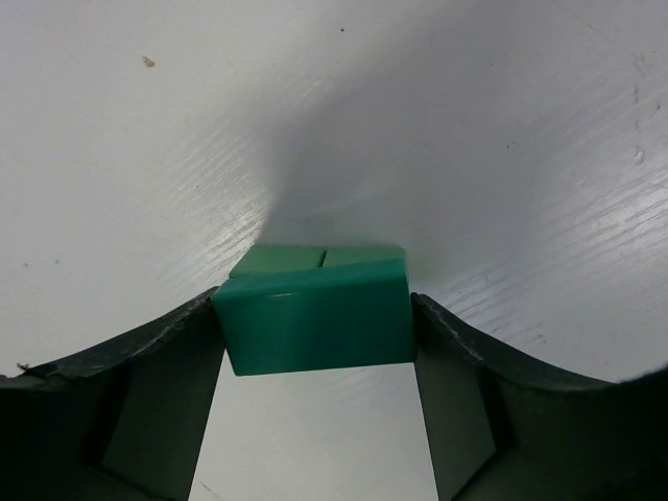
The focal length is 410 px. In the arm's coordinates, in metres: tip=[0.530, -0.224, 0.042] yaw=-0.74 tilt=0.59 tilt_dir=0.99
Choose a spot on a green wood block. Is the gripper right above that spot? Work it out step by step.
Green wood block: at (313, 325)
Spot straight below the gripper: (317, 300)
Offset right in the image ~ 0.003 m
Offset up in the image ~ 0.004 m
Image right, in the arm's axes = (cos(yaw), sin(yaw)) = (cos(-0.74), sin(-0.74)) = (0.738, -0.674)
Image up, in the arm's axes = (-sin(yaw), cos(yaw)) = (0.674, 0.738)
Move = offset right * image right + offset up * image up = 0.003 * (0.738, -0.674) + 0.004 * (0.674, 0.738) = (0.005, 0.001) m
Goal = tip + move = (0.530, -0.224) + (0.005, 0.001) = (0.535, -0.223) m
Length of the move = sqrt(0.005**2 + 0.001**2) = 0.005 m
Lined up (within 0.02 m)? 0.005 < 0.02, so yes
